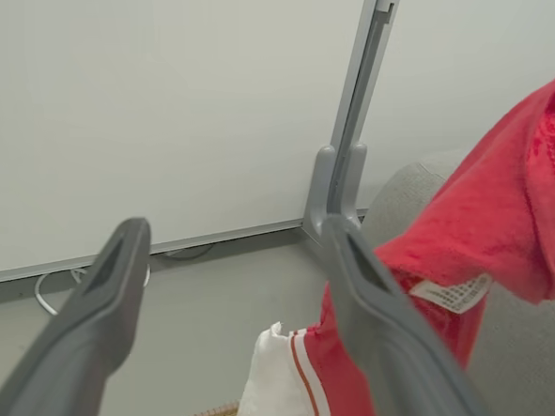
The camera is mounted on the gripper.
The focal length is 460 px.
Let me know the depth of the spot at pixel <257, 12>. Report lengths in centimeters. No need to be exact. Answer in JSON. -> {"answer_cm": 67}
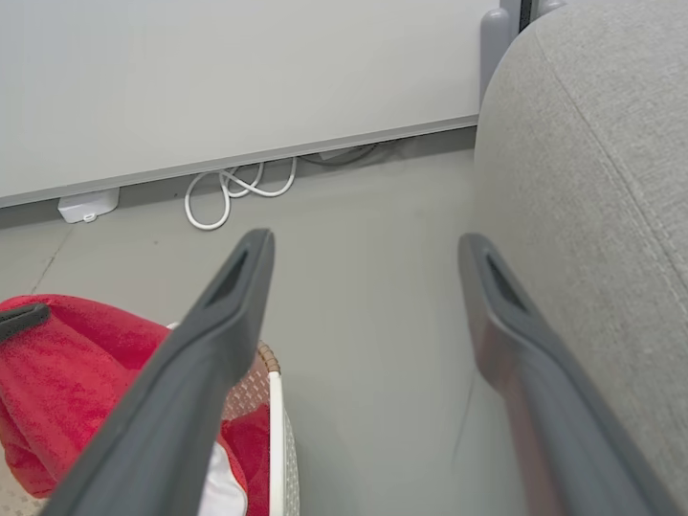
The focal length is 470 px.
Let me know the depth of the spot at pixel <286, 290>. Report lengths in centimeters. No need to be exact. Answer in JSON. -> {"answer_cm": 66}
